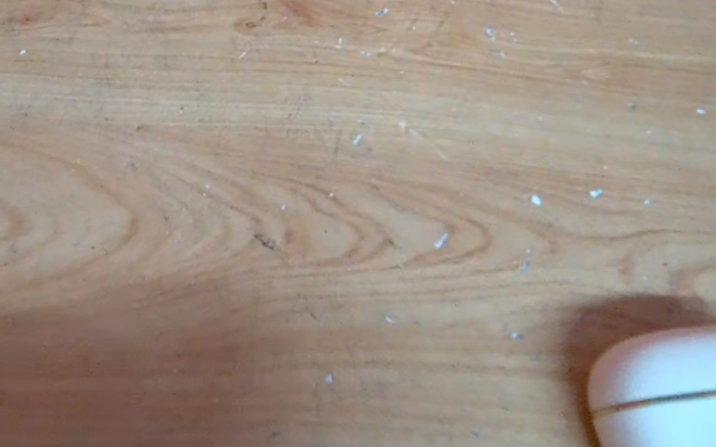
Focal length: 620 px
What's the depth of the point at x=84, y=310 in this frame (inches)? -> 6.1 inches.
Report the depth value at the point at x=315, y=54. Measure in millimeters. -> 212 millimeters.
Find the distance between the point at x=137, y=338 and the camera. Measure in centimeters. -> 15.8 centimeters.
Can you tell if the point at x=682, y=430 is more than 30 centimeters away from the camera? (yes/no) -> No.
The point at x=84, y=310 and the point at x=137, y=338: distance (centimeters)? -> 1.6 centimeters.
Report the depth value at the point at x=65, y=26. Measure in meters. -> 0.190 meters.
